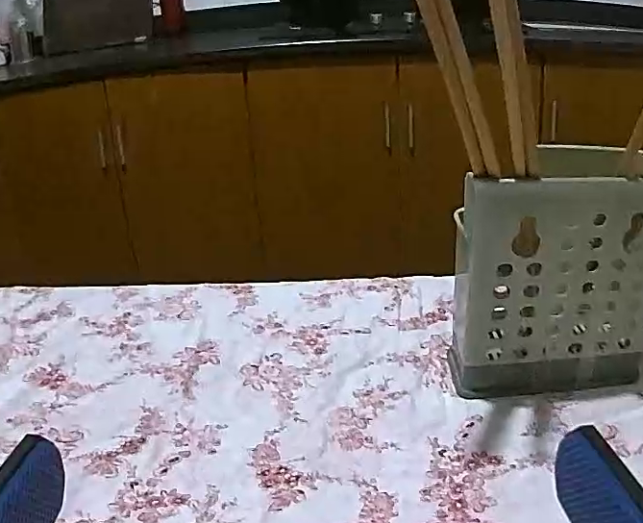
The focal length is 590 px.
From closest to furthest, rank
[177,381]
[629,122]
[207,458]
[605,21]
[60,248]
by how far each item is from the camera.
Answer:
[207,458] → [177,381] → [629,122] → [60,248] → [605,21]

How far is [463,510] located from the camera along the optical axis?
27.6cm

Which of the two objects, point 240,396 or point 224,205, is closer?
point 240,396

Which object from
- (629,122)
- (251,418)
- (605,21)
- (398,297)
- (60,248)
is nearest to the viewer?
(251,418)

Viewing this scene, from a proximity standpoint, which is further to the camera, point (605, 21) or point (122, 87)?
point (605, 21)

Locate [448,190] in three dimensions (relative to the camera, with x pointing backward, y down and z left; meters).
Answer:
(-1.534, -0.186, -0.334)

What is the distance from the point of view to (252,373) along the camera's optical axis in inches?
15.57

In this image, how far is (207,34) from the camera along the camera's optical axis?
5.726 ft

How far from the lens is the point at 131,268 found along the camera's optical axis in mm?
1663

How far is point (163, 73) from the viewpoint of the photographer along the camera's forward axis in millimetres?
1428

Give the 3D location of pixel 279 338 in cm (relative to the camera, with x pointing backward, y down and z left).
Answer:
(-43.3, 5.7, 3.1)

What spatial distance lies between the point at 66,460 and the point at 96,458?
1.8 cm

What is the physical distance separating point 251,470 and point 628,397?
241mm

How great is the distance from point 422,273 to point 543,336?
51.31 inches

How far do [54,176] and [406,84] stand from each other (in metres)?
0.99

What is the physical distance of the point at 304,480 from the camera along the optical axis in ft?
0.99

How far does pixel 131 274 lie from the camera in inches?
65.85

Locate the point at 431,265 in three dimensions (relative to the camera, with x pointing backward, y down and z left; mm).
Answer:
(-1626, 12, -303)

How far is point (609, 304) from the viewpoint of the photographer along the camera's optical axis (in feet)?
1.09

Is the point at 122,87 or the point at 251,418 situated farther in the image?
the point at 122,87

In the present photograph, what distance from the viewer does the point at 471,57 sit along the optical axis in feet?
4.57

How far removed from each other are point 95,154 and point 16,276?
1.677 feet

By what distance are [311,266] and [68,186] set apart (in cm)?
72.7
